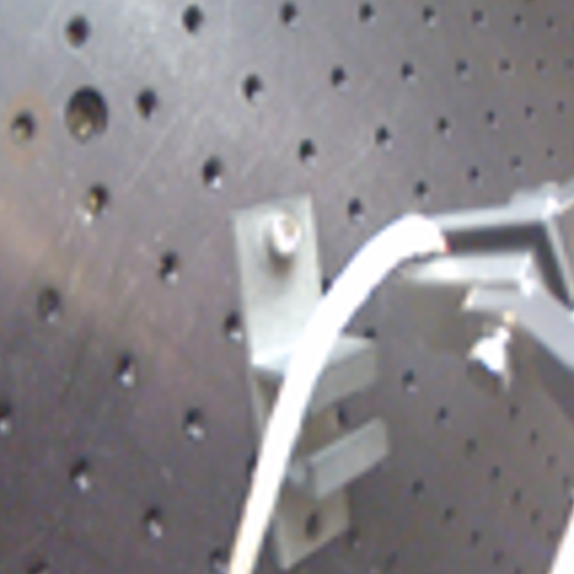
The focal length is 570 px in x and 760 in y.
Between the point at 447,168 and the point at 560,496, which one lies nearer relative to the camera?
the point at 447,168

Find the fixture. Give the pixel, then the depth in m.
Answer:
(297,313), 0.179 m

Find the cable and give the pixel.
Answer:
(287,426)

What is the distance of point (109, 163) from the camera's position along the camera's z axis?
0.478 ft

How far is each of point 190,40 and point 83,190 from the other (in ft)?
0.15

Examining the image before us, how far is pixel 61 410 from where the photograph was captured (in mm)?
140

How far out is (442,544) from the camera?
0.746 ft

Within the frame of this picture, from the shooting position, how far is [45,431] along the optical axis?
0.14 m

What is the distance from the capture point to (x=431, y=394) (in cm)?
22.0

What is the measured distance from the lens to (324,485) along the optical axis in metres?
0.15

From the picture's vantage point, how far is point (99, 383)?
146mm

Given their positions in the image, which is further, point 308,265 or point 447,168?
point 447,168

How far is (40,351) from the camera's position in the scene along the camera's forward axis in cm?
13.6

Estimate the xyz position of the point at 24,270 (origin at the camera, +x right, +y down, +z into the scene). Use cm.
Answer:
(-6.7, -0.3, 13.3)

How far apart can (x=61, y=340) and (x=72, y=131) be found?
0.05 m

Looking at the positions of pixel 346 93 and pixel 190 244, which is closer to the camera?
pixel 190 244

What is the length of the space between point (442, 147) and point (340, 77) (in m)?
0.05

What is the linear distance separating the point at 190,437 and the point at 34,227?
63 mm

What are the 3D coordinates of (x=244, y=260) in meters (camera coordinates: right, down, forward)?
(-0.013, -0.006, 0.168)
